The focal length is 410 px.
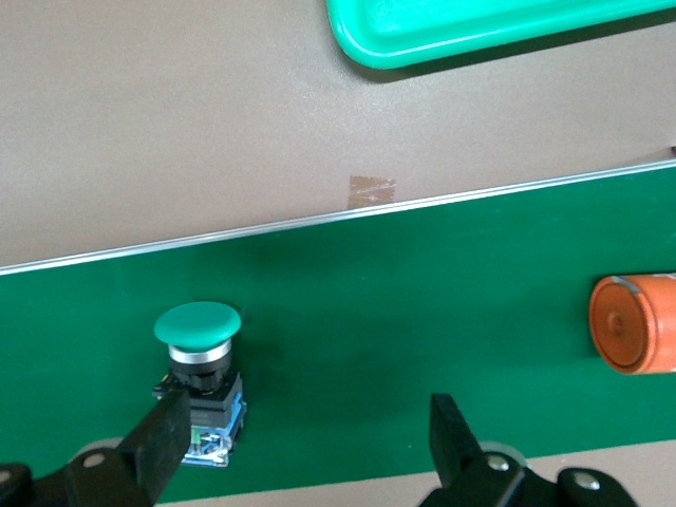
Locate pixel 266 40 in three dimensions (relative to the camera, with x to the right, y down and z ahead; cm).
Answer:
(-4.5, -13.0, 24.5)

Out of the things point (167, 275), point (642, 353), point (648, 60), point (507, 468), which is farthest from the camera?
point (648, 60)

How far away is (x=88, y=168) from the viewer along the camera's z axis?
0.27 meters

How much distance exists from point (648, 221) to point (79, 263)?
0.910ft

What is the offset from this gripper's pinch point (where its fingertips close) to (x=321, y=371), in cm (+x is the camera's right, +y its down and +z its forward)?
(0.1, 0.1, 5.0)

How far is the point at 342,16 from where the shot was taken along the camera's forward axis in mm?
221

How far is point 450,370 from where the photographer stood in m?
0.21

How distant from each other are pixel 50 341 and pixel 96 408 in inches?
1.71

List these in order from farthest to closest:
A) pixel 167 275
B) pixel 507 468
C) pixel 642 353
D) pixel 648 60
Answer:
pixel 648 60 → pixel 167 275 → pixel 642 353 → pixel 507 468

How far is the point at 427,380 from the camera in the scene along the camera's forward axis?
0.701 ft

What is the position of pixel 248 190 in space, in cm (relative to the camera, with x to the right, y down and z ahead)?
(-6.0, -4.2, 26.7)

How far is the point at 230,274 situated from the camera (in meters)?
0.20

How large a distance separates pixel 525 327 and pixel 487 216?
0.06 meters

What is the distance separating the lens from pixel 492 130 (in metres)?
0.25

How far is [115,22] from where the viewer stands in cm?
24.5

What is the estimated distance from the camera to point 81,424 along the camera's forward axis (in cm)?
22.2

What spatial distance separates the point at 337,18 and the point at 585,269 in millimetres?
184

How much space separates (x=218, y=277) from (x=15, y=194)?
0.584 feet

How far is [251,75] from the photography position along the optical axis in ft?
0.82

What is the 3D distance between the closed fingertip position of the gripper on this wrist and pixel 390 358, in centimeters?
6.0

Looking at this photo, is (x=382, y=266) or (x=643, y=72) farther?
(x=643, y=72)

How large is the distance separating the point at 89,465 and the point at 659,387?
0.26 metres

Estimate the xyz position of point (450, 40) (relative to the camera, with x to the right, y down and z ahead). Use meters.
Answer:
(0.060, -0.117, 0.221)

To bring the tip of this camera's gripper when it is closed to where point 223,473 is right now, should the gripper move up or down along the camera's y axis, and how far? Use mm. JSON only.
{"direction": "down", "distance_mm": 63}

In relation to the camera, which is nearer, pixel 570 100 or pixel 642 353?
pixel 642 353

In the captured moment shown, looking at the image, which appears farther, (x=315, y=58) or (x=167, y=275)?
(x=315, y=58)

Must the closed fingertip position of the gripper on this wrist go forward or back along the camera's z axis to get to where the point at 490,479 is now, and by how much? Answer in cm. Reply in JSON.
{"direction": "back", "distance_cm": 6.6}
